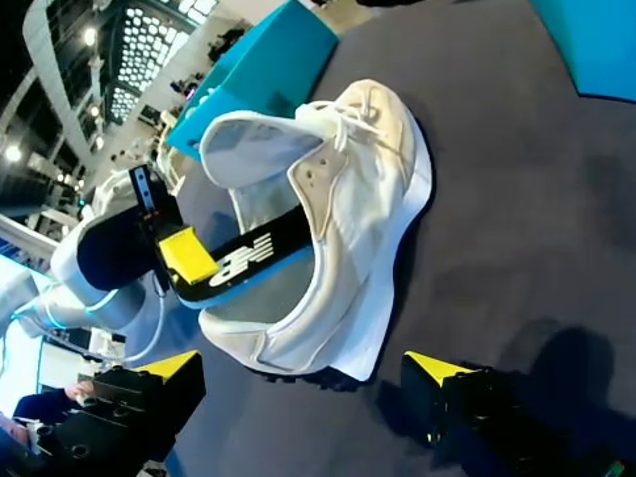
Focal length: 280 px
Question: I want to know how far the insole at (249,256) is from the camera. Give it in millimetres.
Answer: That's 167 mm.

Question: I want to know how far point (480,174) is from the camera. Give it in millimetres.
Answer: That's 194 mm.

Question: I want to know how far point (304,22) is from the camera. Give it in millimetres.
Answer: That's 424 mm.

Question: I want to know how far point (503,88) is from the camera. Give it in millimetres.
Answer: That's 198 mm.

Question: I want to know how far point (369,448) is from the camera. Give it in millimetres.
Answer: That's 161 mm.

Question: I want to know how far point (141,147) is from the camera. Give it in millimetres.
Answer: That's 5599 mm.

